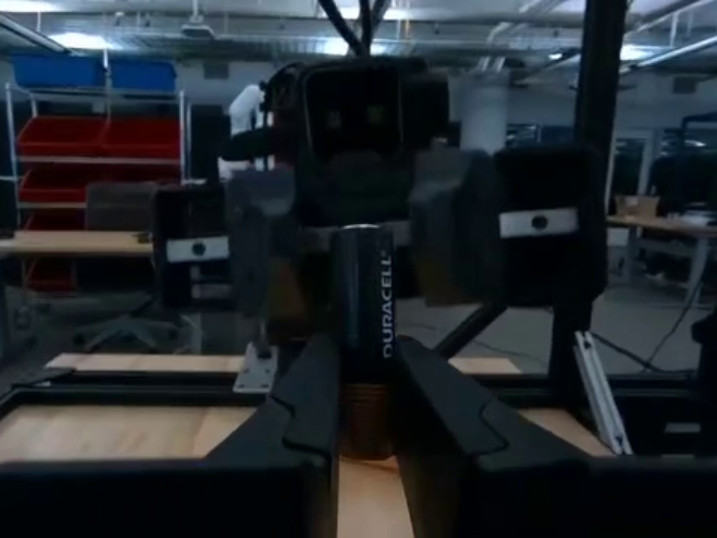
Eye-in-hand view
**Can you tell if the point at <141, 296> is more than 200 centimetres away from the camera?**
yes

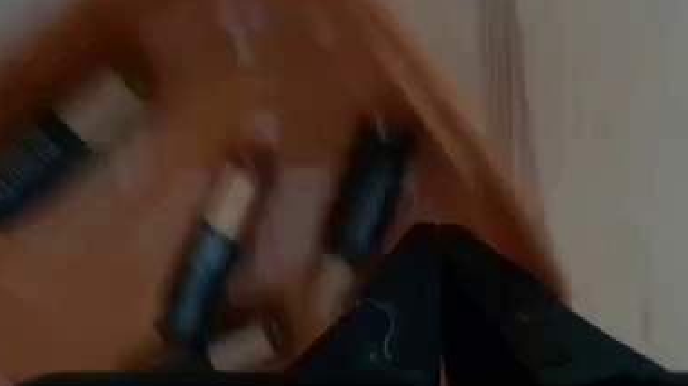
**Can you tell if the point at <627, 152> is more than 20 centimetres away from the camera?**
no

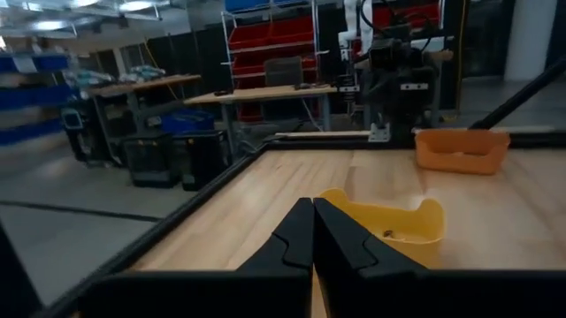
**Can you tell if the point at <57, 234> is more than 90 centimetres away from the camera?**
yes

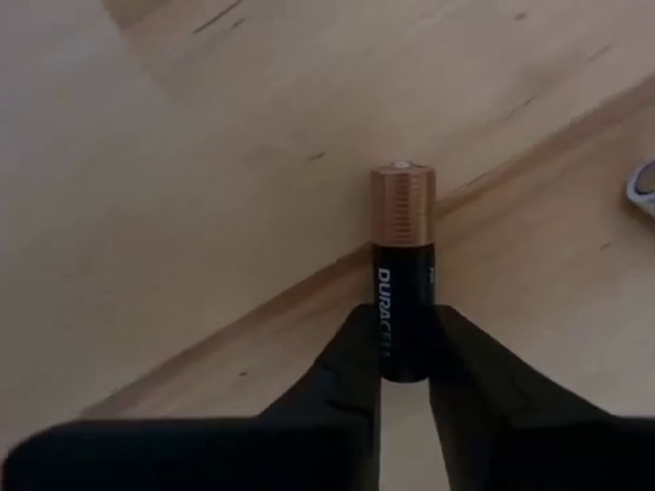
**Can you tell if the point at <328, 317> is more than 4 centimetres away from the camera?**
yes

